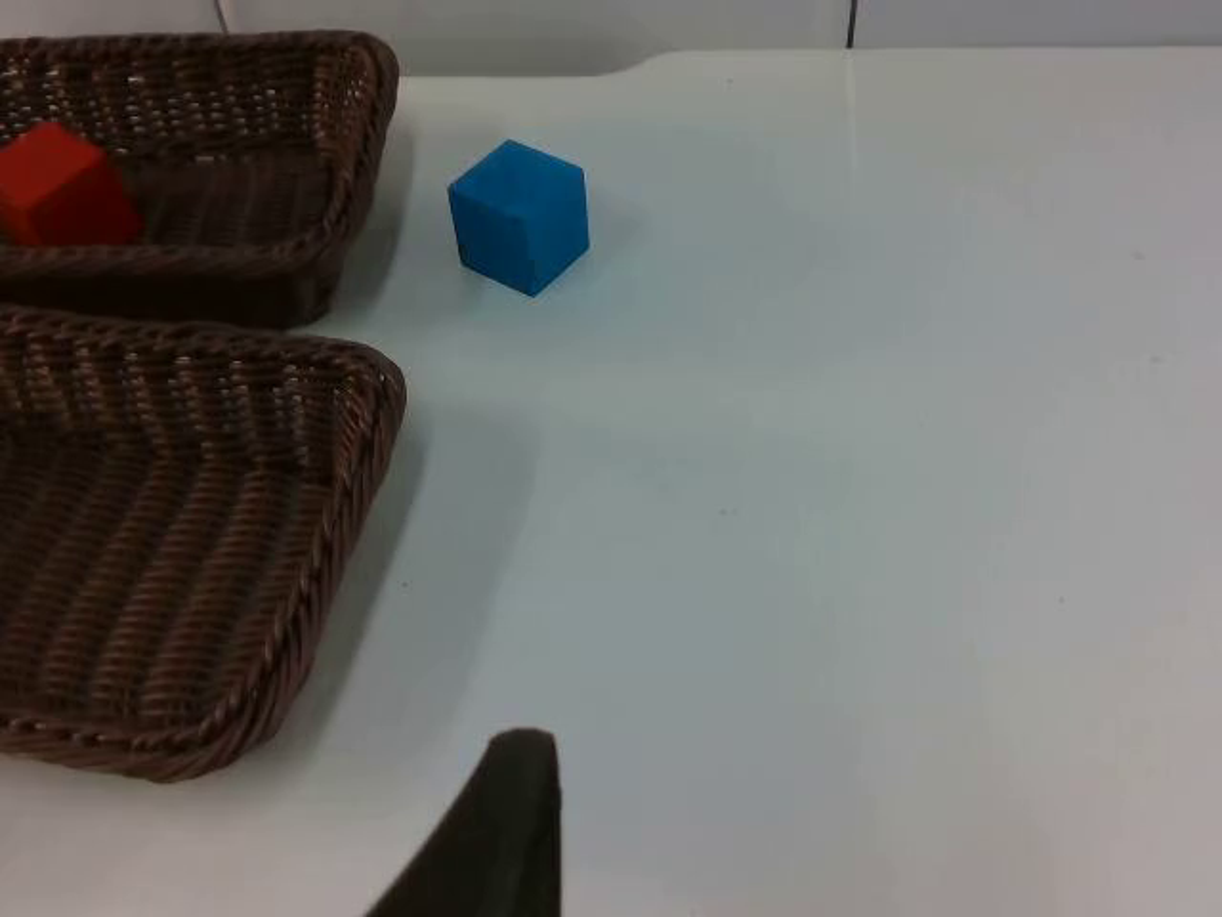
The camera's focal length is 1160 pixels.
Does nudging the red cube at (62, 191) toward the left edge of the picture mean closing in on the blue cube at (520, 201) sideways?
No
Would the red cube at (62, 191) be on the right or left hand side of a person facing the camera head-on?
Right
